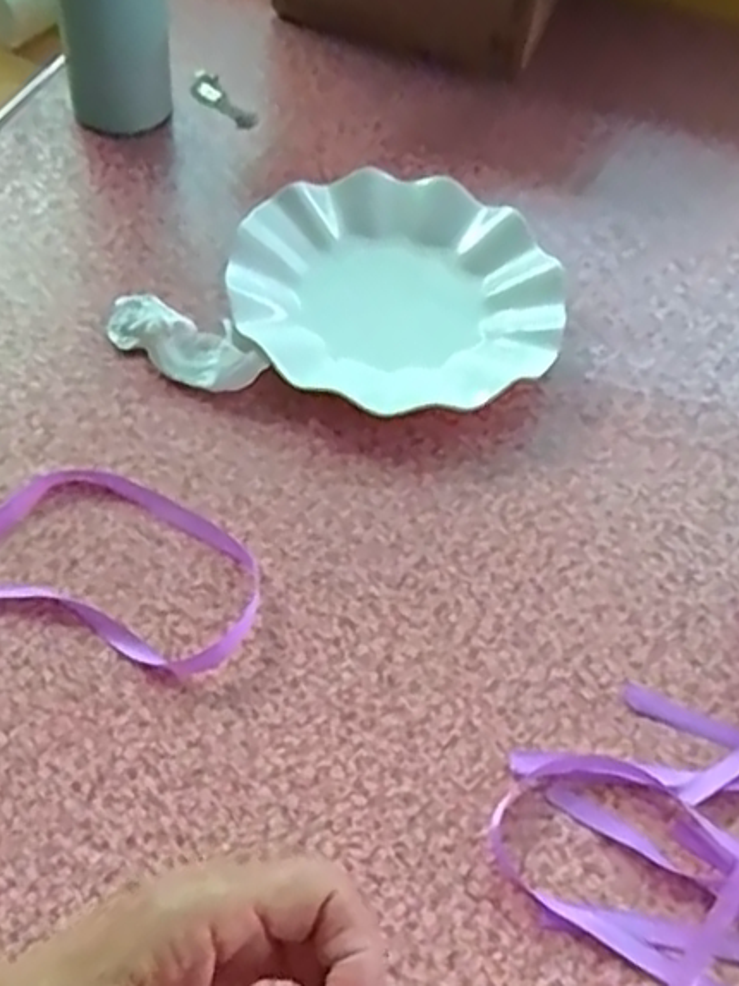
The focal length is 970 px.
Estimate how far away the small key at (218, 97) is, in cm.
67.3
